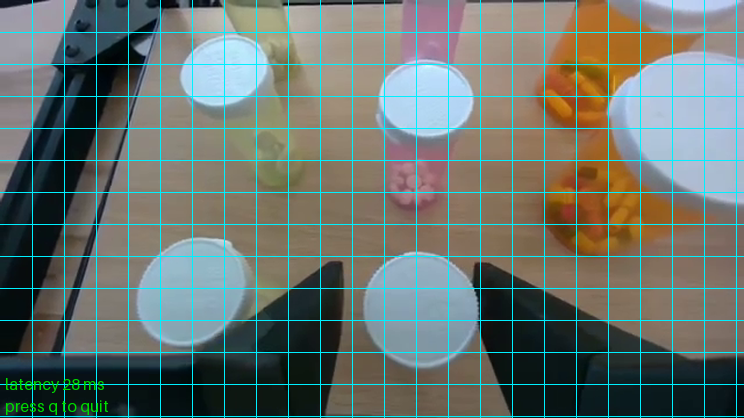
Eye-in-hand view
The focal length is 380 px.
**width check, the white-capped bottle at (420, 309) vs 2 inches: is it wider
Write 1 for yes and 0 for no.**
0

